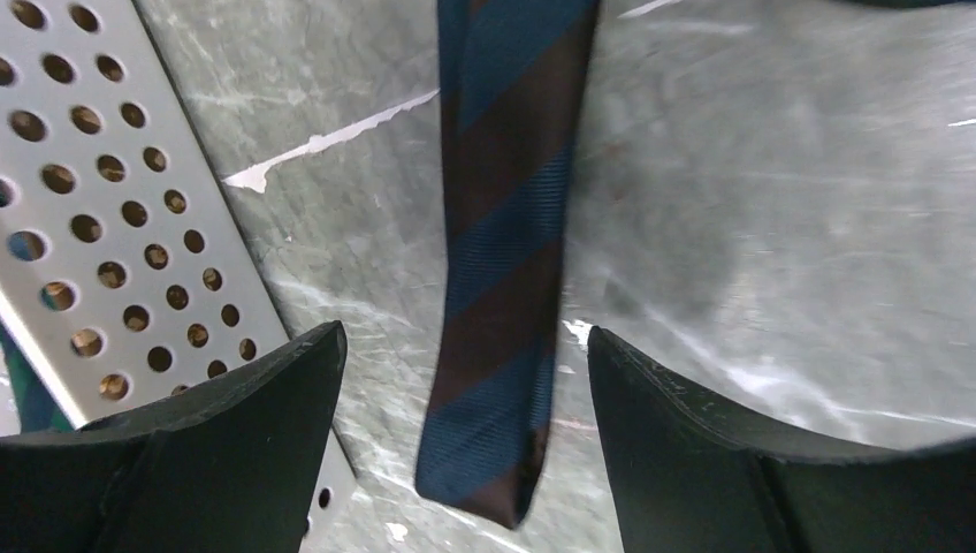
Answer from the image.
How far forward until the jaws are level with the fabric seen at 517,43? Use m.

0.05 m along the approach axis.

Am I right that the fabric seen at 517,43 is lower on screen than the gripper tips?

No.

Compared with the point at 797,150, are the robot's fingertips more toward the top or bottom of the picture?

The robot's fingertips are nearer the bottom of the picture than the point at 797,150.

